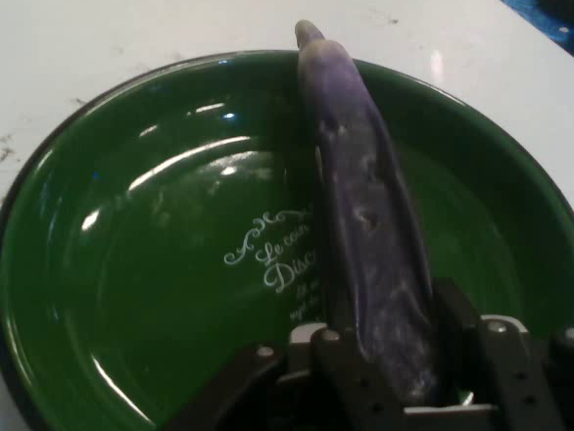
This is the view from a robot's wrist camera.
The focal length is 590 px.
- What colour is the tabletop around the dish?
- The tabletop is white.
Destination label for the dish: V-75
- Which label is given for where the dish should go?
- The dish should go to V-75.
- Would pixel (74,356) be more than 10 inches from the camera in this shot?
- nope
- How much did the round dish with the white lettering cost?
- Can't tell from the photo.
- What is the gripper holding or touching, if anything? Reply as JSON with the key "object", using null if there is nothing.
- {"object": "eggplant"}
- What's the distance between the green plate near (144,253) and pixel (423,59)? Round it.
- 8 inches
